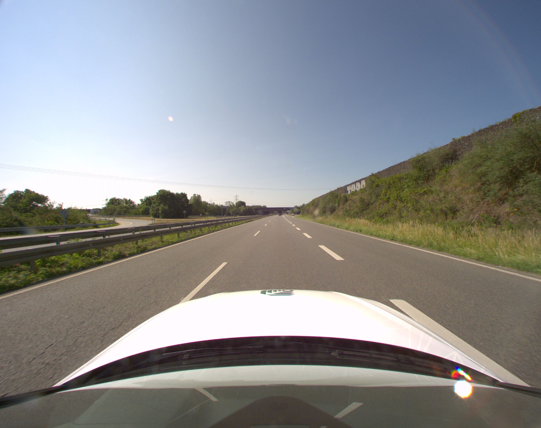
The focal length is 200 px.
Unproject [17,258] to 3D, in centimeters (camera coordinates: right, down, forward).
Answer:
(-624, 109, 492)

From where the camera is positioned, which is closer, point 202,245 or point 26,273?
point 26,273

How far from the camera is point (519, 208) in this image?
9.16 metres

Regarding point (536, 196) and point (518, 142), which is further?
point (518, 142)

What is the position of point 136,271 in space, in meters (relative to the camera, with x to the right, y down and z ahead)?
(-3.74, 1.57, 5.51)

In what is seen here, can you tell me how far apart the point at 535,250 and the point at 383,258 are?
4136mm

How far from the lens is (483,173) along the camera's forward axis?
36.5 feet

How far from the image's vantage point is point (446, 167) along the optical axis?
16617 millimetres

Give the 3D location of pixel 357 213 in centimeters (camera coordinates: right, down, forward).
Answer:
(1110, 10, 2691)

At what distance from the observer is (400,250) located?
7967mm

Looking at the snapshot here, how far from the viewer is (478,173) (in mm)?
11245

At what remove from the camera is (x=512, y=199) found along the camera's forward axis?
939cm

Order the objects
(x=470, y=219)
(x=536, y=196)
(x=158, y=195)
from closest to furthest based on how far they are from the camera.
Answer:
(x=536, y=196) < (x=470, y=219) < (x=158, y=195)

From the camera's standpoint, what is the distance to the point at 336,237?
41.5 feet

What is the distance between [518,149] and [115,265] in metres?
16.6

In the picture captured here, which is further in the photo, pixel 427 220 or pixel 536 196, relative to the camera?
pixel 427 220

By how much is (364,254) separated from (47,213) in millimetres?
43544

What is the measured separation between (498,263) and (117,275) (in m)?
10.3

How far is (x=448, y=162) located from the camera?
691 inches

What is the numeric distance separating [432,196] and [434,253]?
10468 millimetres

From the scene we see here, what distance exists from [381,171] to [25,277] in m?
33.1

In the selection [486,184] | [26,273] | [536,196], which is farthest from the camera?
[486,184]

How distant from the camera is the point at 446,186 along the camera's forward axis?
47.3 feet
